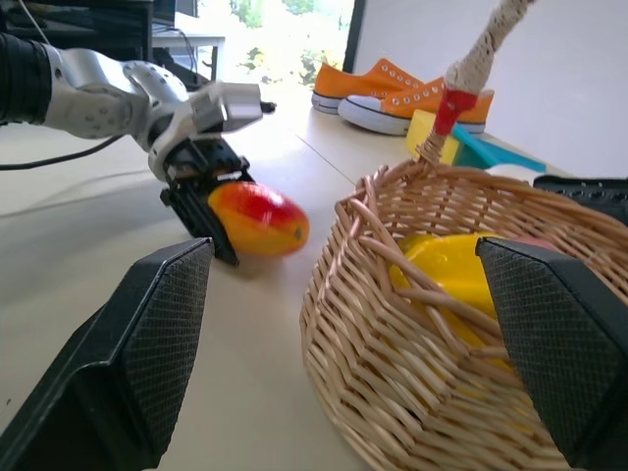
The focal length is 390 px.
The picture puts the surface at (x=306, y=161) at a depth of 514mm.
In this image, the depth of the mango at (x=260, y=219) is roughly 284mm.
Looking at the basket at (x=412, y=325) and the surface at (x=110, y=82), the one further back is the surface at (x=110, y=82).
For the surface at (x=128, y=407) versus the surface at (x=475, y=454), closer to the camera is the surface at (x=128, y=407).
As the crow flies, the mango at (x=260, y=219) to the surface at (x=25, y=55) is 197mm.
